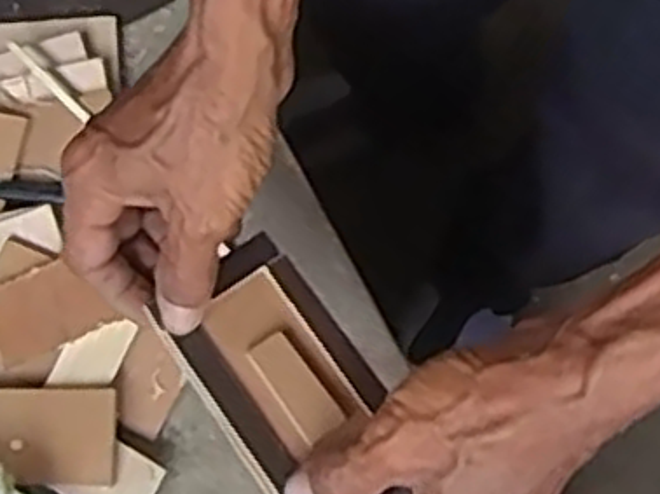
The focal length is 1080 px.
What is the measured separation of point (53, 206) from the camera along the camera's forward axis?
0.54 metres

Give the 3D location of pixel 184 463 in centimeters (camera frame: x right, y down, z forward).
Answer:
(-7.3, 10.6, 54.1)

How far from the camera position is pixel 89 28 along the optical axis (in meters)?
0.58

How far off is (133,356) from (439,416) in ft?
0.69

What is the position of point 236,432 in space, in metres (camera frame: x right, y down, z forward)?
(-0.037, 0.072, 0.432)

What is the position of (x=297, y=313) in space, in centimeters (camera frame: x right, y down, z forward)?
(-1.4, 2.7, 45.8)

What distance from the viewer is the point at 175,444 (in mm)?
543

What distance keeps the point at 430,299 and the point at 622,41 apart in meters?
0.58

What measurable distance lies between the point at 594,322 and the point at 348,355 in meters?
0.12

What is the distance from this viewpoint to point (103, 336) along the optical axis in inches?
20.76

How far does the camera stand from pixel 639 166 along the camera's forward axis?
619 mm

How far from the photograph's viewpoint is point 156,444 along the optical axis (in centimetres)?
54.0

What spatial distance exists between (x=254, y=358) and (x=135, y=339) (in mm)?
111

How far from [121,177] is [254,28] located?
0.08m

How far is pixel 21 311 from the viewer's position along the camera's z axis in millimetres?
523

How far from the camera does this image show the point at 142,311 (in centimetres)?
44.7

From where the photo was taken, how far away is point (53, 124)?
1.824 feet

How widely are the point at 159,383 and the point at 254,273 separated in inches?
4.39
